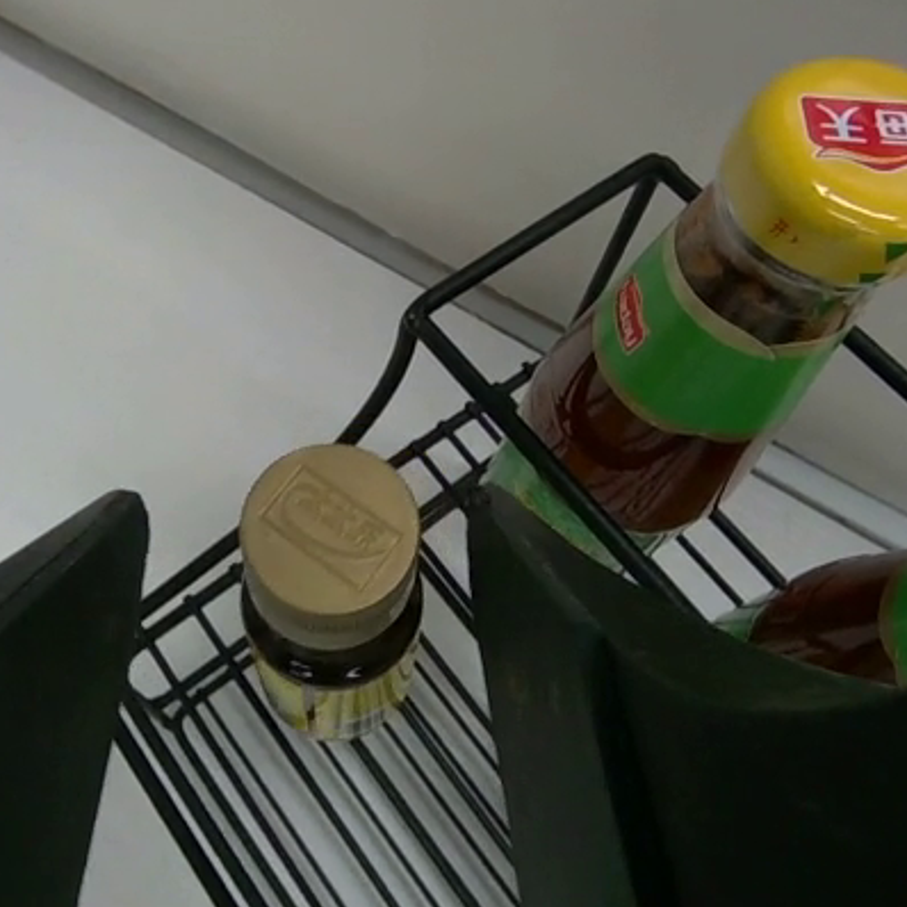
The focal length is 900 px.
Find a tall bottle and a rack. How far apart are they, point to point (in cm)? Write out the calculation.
Tall bottle: at (851, 165), depth ≈ 12.0 cm
Rack: at (381, 828), depth ≈ 38.2 cm
Gap in the image plane ≈ 22.3 cm
Depth gap = 38.2 - 12.0 = 26.2 cm
Total distance = √(gap in the image plane² + depth gap²) = √(22.3² + 26.2²) = 34.4 cm
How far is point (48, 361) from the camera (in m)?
0.477
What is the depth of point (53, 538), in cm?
11.9
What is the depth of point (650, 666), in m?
0.074
